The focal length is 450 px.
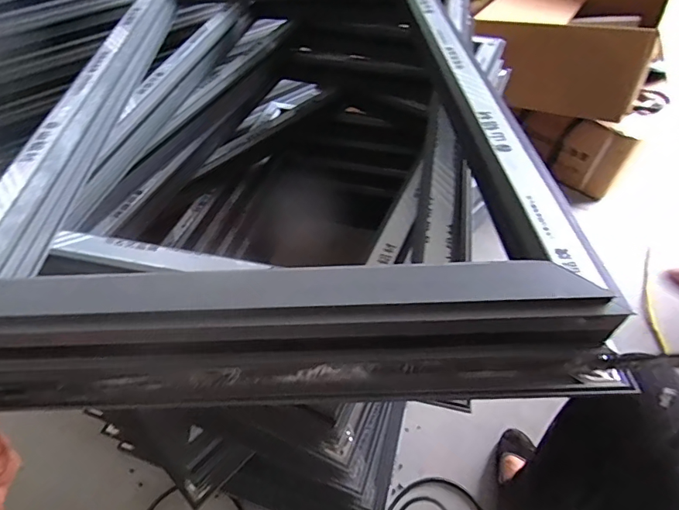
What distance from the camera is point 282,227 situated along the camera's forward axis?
134.8 centimetres

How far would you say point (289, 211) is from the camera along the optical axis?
1.334 m

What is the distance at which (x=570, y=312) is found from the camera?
0.305m

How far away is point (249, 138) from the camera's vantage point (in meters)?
0.986

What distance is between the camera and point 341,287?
0.306 meters

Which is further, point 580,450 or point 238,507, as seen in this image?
point 238,507

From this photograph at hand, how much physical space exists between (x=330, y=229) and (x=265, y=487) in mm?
752

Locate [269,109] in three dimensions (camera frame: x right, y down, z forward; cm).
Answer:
(-19.6, -40.5, 121.3)

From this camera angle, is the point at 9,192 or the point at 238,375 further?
the point at 9,192

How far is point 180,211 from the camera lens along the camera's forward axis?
88.1 centimetres

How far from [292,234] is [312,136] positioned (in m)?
0.308

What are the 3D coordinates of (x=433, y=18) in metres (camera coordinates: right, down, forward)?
(0.128, -0.327, 0.613)

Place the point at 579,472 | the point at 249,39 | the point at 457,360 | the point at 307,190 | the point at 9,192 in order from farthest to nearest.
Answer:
1. the point at 307,190
2. the point at 249,39
3. the point at 579,472
4. the point at 9,192
5. the point at 457,360

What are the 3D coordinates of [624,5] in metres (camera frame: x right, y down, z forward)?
(0.986, -0.871, 1.600)

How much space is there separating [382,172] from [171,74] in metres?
0.695

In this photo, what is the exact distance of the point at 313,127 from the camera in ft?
3.971

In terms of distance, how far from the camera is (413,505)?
898 mm

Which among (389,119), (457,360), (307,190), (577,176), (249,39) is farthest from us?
(577,176)

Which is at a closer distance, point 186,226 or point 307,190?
point 186,226

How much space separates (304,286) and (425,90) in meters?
0.892

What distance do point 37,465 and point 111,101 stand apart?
78.6cm

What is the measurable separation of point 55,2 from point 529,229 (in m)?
1.046

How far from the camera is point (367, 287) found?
0.307 meters
